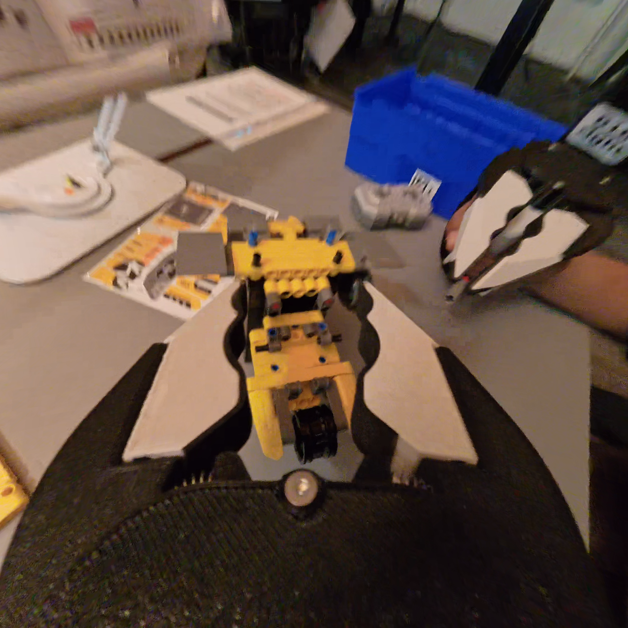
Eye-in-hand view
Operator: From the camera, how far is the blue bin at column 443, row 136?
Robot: 352 mm
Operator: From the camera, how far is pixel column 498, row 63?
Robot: 1218 mm
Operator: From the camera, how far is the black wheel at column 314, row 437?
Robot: 153 mm
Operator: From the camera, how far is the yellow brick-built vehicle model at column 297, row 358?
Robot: 169 mm
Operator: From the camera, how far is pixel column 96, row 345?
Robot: 236 mm
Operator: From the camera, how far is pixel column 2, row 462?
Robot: 179 mm
